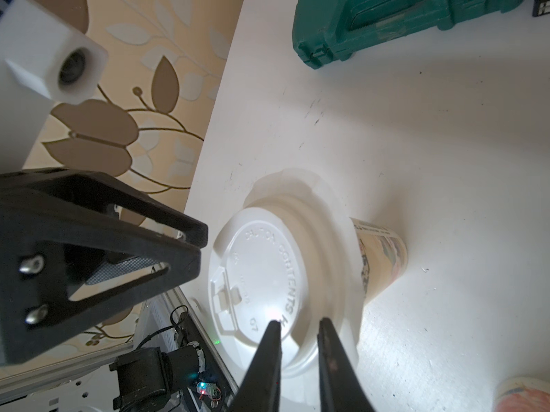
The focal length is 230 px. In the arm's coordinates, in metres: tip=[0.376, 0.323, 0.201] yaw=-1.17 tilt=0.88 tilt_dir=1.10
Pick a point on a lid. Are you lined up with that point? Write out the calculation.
Lid: pixel (263, 271)
Where the gripper would land if lowered vertically: (305, 329)
Error right in the image ~ -0.024 m
Error up in the image ~ 0.021 m
Image right, in the arm's axes = (cos(yaw), sin(yaw)) = (cos(-1.17), sin(-1.17)) = (0.390, -0.921)
Image up, in the arm's axes = (-sin(yaw), cos(yaw)) = (0.921, 0.390)
Move = error right * image right + error up * image up = -0.024 * (0.390, -0.921) + 0.021 * (0.921, 0.390) = (0.010, 0.030) m
Goal = tip + move = (0.376, 0.323) + (0.010, 0.030) = (0.386, 0.353) m
Length of the move = sqrt(0.010**2 + 0.030**2) = 0.032 m
Lined up (within 0.02 m)? 0.032 >= 0.02, so no
